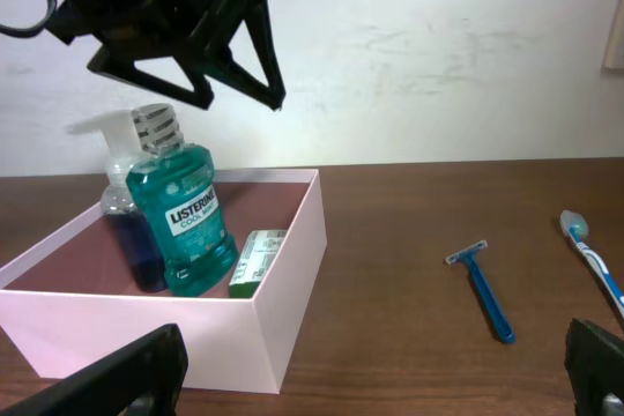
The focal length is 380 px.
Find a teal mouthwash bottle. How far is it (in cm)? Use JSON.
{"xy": [169, 179], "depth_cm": 30.0}
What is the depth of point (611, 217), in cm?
45.4
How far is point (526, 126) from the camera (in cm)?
59.7
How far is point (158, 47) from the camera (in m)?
0.19
